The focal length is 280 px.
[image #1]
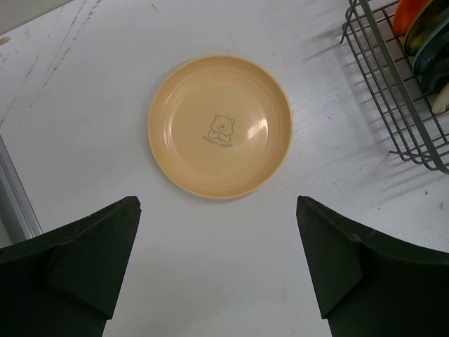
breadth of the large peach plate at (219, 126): 20 centimeters
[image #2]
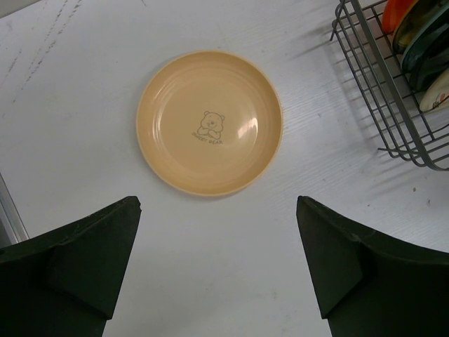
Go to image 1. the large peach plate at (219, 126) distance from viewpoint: 40 centimeters
